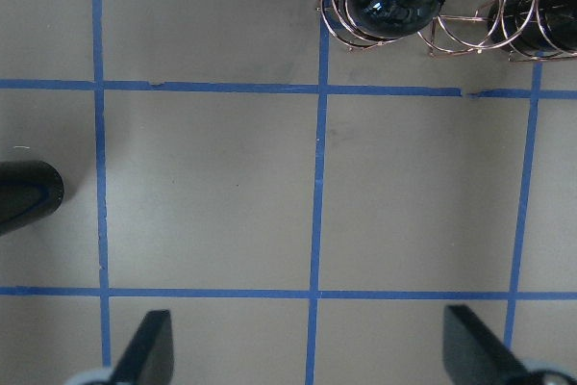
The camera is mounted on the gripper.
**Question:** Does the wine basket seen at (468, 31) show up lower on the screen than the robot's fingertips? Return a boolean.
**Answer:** false

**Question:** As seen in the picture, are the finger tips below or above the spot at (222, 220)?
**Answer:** below

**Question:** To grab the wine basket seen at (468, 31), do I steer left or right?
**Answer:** right

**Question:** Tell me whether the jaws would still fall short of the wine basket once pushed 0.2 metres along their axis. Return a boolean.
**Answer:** true

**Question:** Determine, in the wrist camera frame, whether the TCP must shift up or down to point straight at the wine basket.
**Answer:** up

